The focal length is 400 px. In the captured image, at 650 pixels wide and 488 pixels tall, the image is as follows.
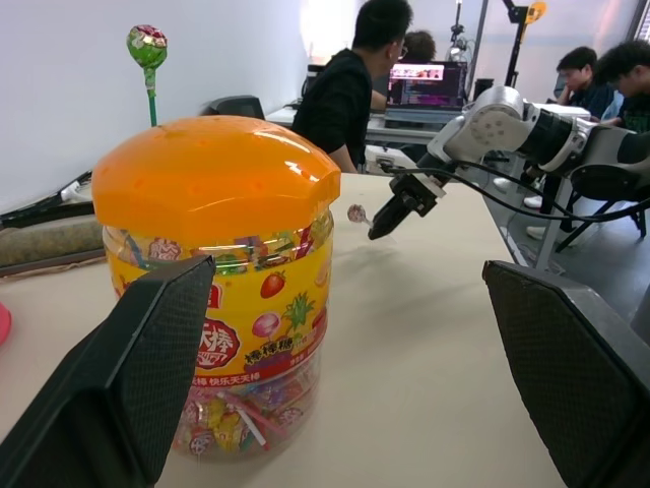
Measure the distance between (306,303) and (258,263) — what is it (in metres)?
0.044

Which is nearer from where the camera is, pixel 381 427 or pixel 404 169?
pixel 381 427

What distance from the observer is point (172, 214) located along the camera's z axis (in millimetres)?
167

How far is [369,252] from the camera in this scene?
546 mm

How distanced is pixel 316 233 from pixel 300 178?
30 mm

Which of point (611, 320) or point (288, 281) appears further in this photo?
point (288, 281)

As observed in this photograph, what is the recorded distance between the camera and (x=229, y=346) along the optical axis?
0.201m

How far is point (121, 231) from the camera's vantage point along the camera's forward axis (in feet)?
0.612

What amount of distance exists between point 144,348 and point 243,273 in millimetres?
119

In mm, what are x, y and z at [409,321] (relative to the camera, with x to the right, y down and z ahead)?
(89, 78, 411)

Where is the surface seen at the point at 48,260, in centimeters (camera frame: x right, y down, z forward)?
(-32.4, 1.8, 47.2)

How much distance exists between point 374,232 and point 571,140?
0.785 ft

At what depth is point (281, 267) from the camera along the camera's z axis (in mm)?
192

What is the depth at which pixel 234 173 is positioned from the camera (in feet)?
0.565

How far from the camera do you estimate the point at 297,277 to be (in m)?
0.202

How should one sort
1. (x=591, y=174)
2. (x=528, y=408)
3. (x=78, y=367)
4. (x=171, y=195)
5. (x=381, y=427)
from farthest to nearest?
(x=591, y=174), (x=381, y=427), (x=171, y=195), (x=528, y=408), (x=78, y=367)

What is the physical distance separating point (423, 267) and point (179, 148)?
0.393 metres

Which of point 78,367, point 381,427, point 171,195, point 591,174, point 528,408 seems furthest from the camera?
point 591,174

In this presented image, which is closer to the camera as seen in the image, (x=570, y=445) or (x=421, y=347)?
(x=570, y=445)

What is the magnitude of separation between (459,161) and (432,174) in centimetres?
3.4

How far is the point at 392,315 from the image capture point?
419 millimetres

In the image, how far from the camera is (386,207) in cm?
50.2

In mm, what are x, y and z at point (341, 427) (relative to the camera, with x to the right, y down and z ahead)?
(14, 131, 289)
